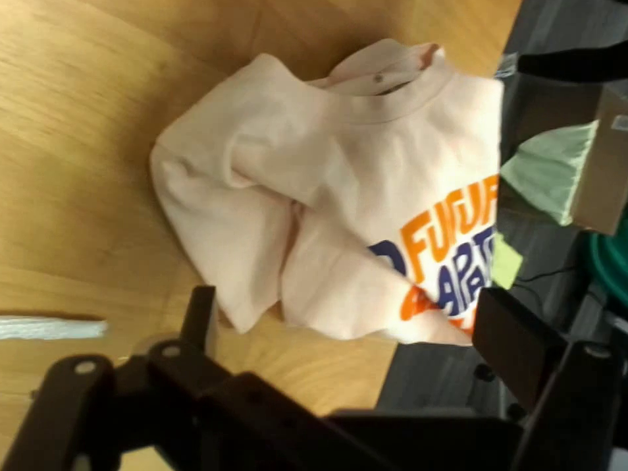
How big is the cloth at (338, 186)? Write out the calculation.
Real size: about 22.8 cm
Edge pixels: (152, 176), (496, 196)
Size in the image = sqrt((496 - 152)^2 + (196 - 176)^2) = 345 px
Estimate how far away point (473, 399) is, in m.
2.211
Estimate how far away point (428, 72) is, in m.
0.293
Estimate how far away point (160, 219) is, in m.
0.307
